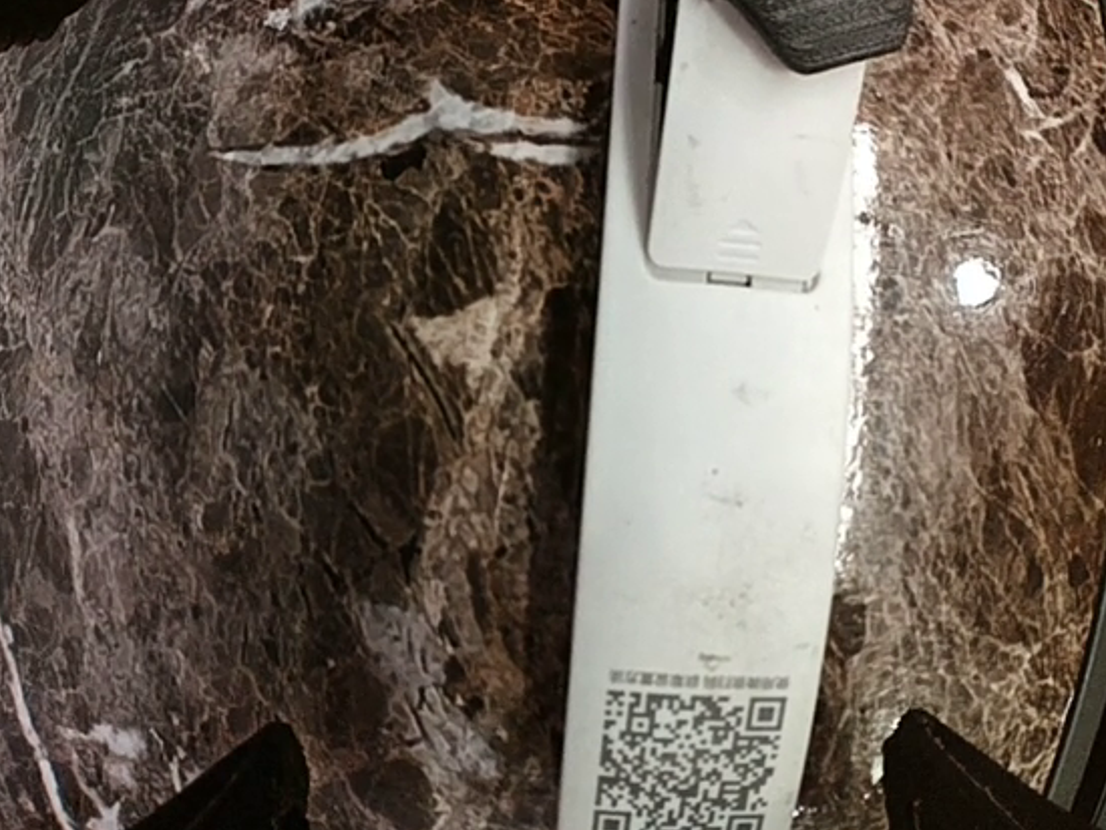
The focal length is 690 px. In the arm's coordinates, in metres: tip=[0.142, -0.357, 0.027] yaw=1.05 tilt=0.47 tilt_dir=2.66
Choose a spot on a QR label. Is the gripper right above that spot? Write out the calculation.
QR label: at (686, 758)
Going straight down, the gripper lands at: (599, 766)
Gap right in the image ≈ 0.012 m
Gap up in the image ≈ 0.003 m
Image right, in the arm's axes = (cos(yaw), sin(yaw)) = (cos(1.05), sin(1.05)) = (0.498, 0.867)
Image up, in the arm's axes = (-sin(yaw), cos(yaw)) = (-0.867, 0.498)
Move = gap right · image right + gap up · image up = 0.012 · (0.498, 0.867) + 0.003 · (-0.867, 0.498) = (0.003, 0.012) m
New position = tip + move = (0.142, -0.357) + (0.003, 0.012) = (0.145, -0.345) m
Distance to move = √(0.003² + 0.012²) = 0.012 m
Lined up (within 0.02 m)? 0.012 < 0.02, so yes
